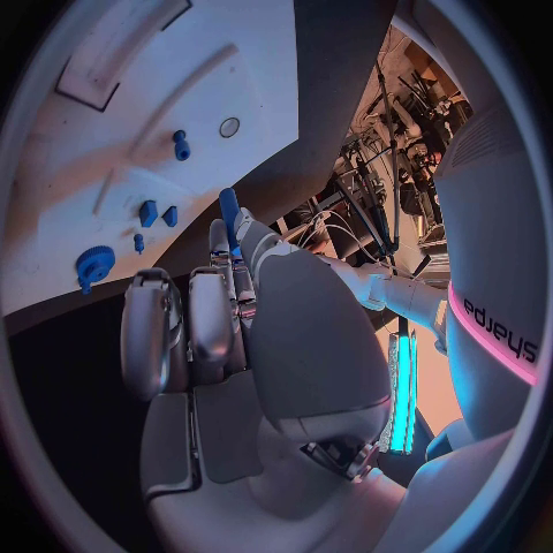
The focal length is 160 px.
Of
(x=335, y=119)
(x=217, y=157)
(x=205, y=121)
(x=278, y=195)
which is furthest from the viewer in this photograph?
(x=278, y=195)

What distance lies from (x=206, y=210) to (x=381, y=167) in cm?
314.9

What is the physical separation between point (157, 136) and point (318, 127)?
0.23 metres

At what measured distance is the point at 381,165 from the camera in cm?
212.1

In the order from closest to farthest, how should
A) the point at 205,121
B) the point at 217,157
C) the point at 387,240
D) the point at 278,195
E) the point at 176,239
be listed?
the point at 205,121
the point at 217,157
the point at 176,239
the point at 278,195
the point at 387,240

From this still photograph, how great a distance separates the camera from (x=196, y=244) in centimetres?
36.4

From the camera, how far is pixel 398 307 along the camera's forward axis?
1.161ft

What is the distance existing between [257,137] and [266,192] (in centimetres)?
18.2

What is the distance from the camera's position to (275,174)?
28.9cm

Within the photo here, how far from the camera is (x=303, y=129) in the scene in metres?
0.20

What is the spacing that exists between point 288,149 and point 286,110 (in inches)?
3.27

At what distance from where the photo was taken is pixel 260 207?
1.343ft

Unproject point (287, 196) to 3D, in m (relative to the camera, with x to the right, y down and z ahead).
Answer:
(0.044, -0.190, 0.442)

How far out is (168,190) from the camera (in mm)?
148

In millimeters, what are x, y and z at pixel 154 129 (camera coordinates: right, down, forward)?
(-93, -92, 81)

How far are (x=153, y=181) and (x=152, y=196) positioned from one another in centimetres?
2.0

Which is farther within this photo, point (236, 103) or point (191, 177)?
point (191, 177)

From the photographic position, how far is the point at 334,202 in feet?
4.17

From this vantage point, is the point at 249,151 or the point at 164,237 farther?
the point at 164,237

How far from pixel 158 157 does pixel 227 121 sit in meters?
0.07

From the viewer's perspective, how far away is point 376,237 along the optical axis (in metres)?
0.56

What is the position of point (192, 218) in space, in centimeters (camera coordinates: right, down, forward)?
(-13.8, -8.0, 24.2)
